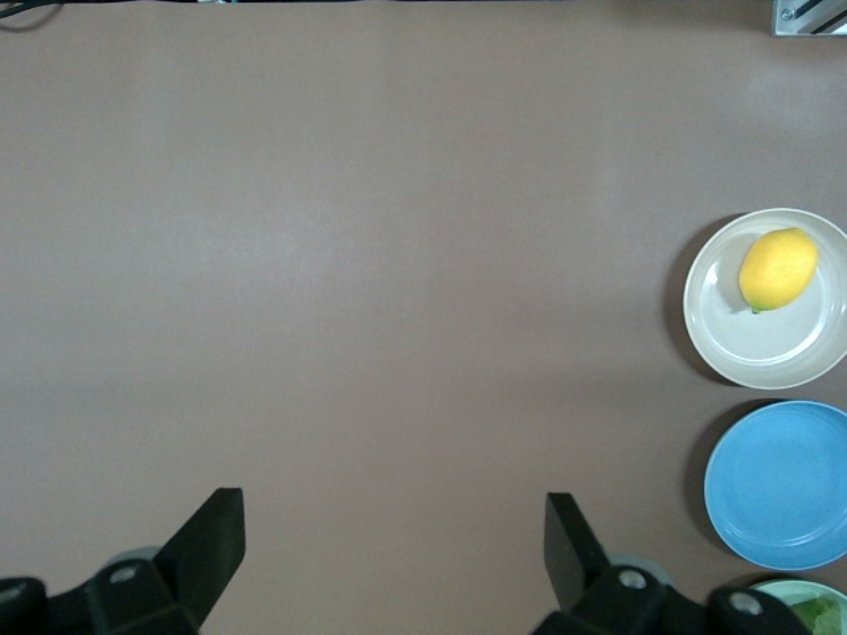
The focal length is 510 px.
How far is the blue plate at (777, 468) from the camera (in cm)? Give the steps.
Actual span ≈ 18.9 cm
Opposite edges: (775, 404), (775, 568)
Span in pixels = 568 - 404 = 164 px
Depth = focal length · actual span / span in pixels = 510 · 18.9 / 164 = 58.8 cm
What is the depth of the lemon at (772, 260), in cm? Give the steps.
Actual span ≈ 7.0 cm
Opposite edges: (757, 239), (798, 296)
Span in pixels = √((798 - 757)² + (296 - 239)²) = 70 px
Depth = focal length · actual span / span in pixels = 510 · 7.0 / 70 = 51.0 cm
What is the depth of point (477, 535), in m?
0.611
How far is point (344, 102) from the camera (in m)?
0.575
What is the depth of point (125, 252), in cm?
59.7
